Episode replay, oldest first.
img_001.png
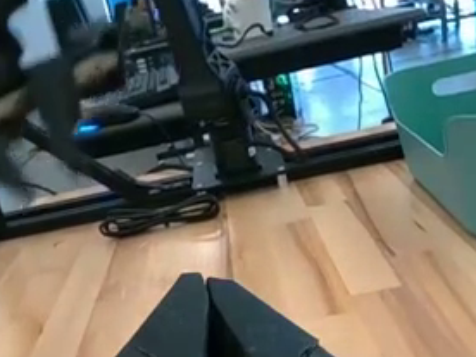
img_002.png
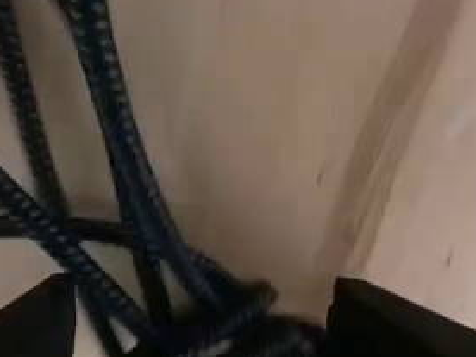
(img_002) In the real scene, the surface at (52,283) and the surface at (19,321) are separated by 0.7 inches, point to point.
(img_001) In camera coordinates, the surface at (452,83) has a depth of 26.8 inches.
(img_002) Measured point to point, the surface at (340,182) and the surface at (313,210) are 0.4 inches apart.
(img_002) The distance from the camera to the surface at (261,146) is 4.7 inches.
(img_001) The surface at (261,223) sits 24.8 inches from the camera.
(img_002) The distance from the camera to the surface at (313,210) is 5.1 inches.
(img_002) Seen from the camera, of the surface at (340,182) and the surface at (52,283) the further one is the surface at (340,182).
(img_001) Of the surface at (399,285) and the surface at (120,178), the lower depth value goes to the surface at (399,285).
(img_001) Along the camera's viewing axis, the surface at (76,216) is 29.1 inches out.
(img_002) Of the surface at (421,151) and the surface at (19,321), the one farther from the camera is the surface at (421,151).
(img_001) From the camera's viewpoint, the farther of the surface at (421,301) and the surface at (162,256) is the surface at (162,256).
